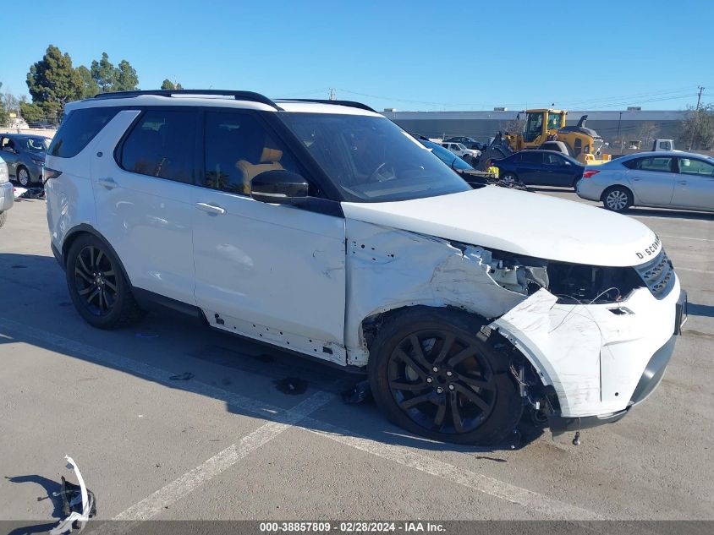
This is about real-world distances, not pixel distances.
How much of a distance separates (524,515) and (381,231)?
5.45 feet

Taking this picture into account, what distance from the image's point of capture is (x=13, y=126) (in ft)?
151

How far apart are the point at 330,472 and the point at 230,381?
1.38 metres

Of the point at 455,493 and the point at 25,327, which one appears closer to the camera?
the point at 455,493

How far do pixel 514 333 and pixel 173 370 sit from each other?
2712 millimetres

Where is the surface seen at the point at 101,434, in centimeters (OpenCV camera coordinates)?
(-156, 102, 348)

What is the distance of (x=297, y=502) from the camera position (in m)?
2.86

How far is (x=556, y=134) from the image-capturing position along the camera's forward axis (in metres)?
29.4

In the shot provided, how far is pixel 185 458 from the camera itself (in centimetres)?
324

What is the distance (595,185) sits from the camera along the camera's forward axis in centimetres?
1475

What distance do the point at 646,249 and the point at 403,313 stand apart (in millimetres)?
1520

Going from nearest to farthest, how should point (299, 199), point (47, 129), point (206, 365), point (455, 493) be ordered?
point (455, 493) → point (299, 199) → point (206, 365) → point (47, 129)

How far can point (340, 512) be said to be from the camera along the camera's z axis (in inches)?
110

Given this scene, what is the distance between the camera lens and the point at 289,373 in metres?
4.35

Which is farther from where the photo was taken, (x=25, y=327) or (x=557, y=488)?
(x=25, y=327)

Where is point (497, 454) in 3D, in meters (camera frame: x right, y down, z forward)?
(0.81, 1.08, 3.29)

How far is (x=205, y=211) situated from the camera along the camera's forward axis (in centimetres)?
406

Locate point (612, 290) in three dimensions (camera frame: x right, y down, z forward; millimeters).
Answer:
(1420, 127, 3167)

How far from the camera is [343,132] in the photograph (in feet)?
13.8

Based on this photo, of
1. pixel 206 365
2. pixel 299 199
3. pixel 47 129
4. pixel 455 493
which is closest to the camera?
pixel 455 493

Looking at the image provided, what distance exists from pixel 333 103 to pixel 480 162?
19.5 meters

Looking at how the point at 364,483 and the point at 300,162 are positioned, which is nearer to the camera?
the point at 364,483

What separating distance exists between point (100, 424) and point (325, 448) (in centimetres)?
145
